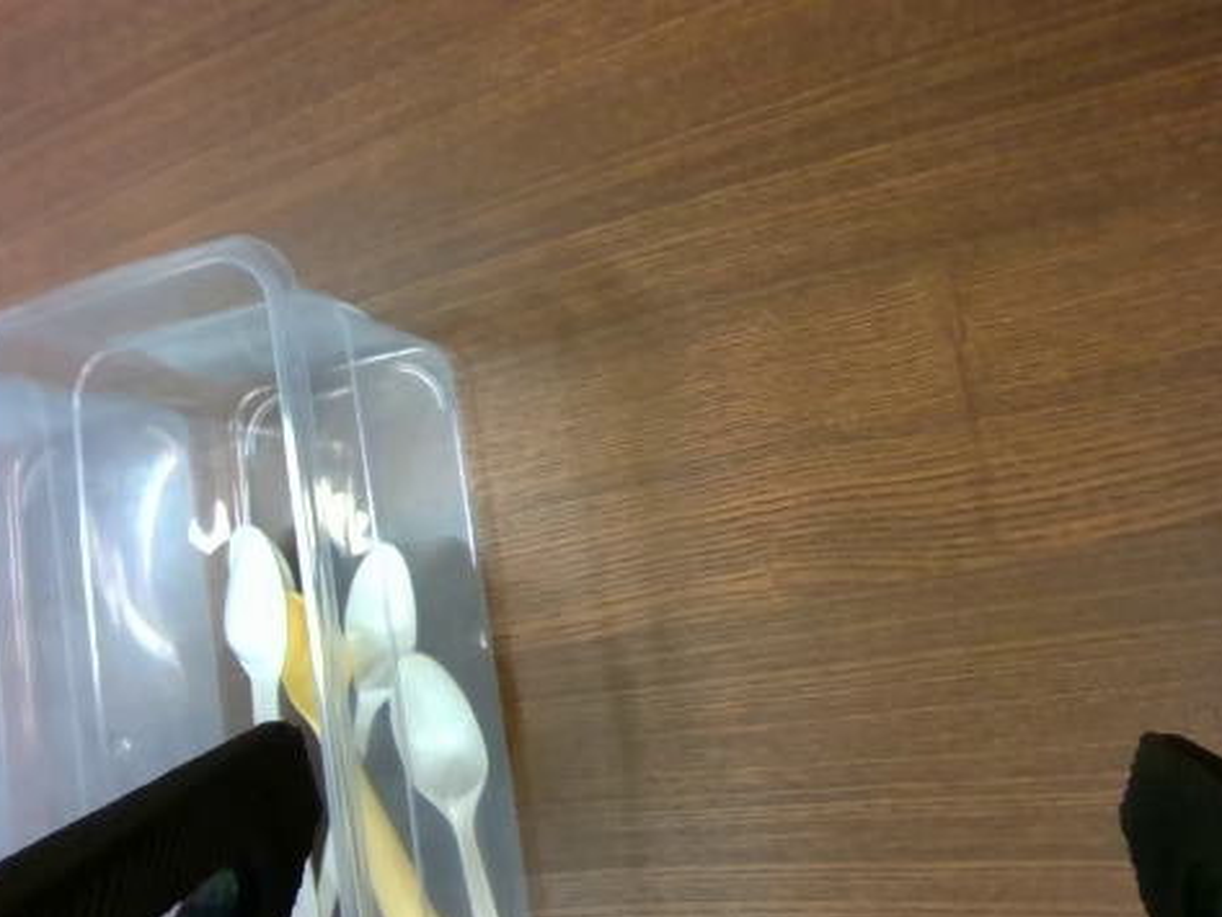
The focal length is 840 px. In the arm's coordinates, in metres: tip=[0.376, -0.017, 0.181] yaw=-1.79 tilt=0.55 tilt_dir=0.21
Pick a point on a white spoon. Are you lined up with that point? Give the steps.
White spoon: pixel (435, 732)
Where the gripper would land: (864, 602)
Gap right in the image ≈ -0.154 m
Gap up in the image ≈ -0.052 m
Image right, in the arm's axes = (cos(yaw), sin(yaw)) = (cos(-1.79), sin(-1.79)) = (-0.217, -0.976)
Image up, in the arm's axes = (-sin(yaw), cos(yaw)) = (0.976, -0.217)
Move = gap right × image right + gap up × image up = -0.154 × (-0.217, -0.976) + (-0.052) × (0.976, -0.217) = (-0.017, 0.162) m
New position = tip + move = (0.376, -0.017) + (-0.017, 0.162) = (0.359, 0.145) m
Length of the move = √((-0.017)² + 0.162²) = 0.163 m
Lined up (within 0.02 m)? 0.163 ≥ 0.02, so no
